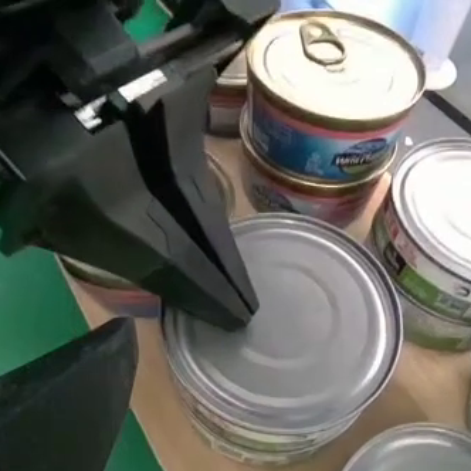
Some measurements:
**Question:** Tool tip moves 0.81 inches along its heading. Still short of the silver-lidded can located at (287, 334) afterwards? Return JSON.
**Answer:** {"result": true}

